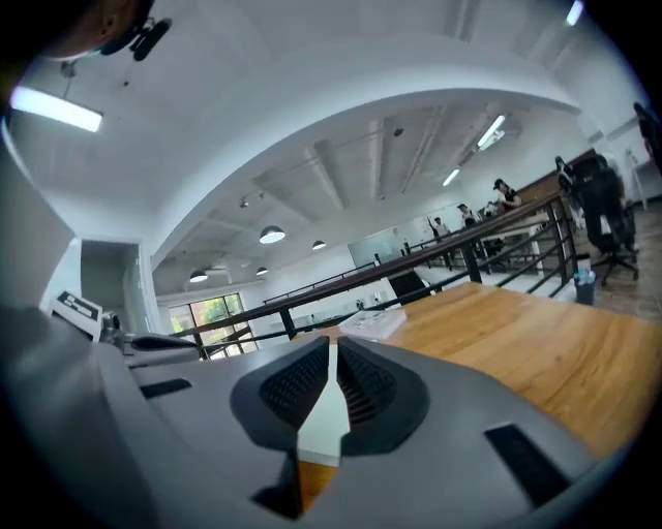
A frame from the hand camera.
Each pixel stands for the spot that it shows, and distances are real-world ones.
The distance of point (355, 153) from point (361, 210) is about 3.3 metres.
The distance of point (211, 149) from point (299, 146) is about 1.0 metres.
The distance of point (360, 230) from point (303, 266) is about 3.0 metres.
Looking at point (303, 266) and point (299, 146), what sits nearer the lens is point (299, 146).
